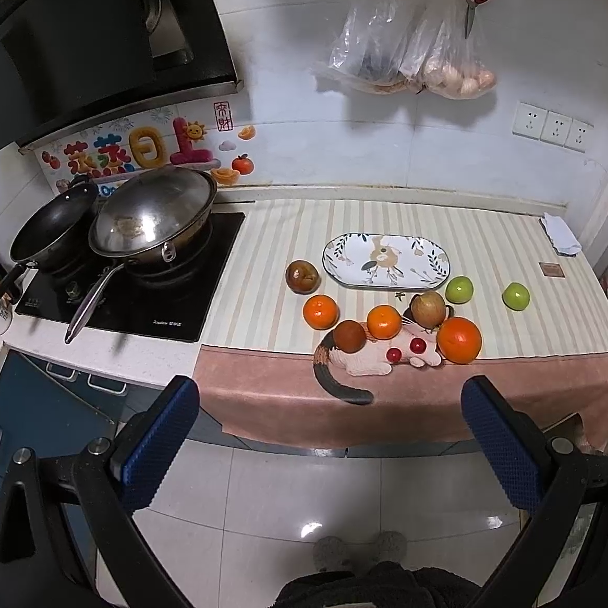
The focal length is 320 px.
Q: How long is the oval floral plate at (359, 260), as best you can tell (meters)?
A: 0.280 m
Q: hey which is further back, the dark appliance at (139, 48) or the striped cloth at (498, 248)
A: The striped cloth
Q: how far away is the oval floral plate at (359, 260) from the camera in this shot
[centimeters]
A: 70.5 cm
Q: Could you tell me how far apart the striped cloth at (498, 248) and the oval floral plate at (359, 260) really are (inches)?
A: 14.7 in
